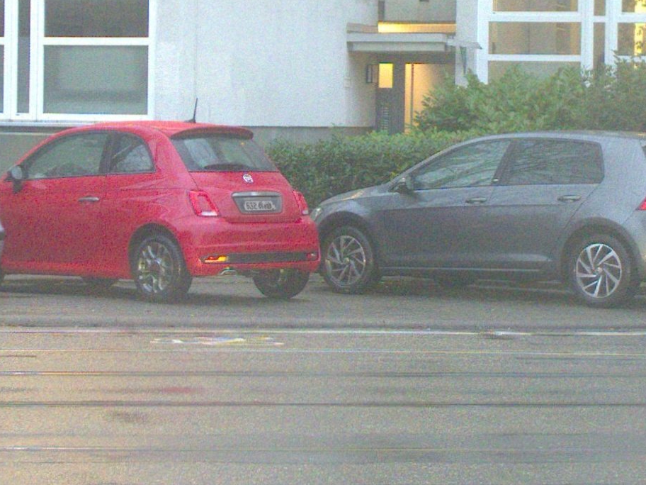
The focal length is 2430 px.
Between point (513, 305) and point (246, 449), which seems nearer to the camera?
point (246, 449)

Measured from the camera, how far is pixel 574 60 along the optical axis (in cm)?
3336

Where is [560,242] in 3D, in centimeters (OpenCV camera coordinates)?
(197, 0, 2021)

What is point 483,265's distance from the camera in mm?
20761

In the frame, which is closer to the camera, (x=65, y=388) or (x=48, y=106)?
(x=65, y=388)

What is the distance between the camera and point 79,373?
14331 millimetres

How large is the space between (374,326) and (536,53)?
18220mm

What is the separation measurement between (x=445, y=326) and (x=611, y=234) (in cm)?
224

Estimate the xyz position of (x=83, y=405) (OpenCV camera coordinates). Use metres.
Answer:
(-1.28, 0.86, 12.95)

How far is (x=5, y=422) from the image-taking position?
12178mm

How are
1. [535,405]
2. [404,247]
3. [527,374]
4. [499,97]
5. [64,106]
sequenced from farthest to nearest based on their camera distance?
[499,97] → [64,106] → [404,247] → [527,374] → [535,405]

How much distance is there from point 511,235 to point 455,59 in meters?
14.4

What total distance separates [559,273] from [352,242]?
2138 millimetres

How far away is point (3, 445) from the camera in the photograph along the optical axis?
37.2 feet

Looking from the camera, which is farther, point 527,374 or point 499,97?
point 499,97

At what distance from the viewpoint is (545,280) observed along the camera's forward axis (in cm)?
2033

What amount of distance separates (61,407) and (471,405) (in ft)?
7.37

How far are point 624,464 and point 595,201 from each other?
8.90m

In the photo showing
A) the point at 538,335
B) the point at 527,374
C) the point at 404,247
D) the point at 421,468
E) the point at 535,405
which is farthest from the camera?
the point at 404,247

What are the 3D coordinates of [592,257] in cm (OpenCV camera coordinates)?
(221, 12, 2009)

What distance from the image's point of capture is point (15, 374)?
14.1 m

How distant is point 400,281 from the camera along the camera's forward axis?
2138 cm

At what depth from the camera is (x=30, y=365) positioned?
586 inches
